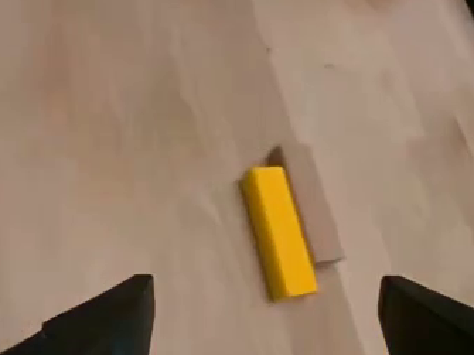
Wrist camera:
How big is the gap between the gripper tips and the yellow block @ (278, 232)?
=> That's about 14.4 cm.
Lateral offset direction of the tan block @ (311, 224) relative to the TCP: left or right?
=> My answer: right.
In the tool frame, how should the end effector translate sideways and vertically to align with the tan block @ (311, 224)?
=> It's 3.8 cm right and 4.5 cm down in the gripper's frame.
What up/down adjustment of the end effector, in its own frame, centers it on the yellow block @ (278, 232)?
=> Shift 4.4 cm down.
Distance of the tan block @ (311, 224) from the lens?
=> The depth is 26.6 cm.
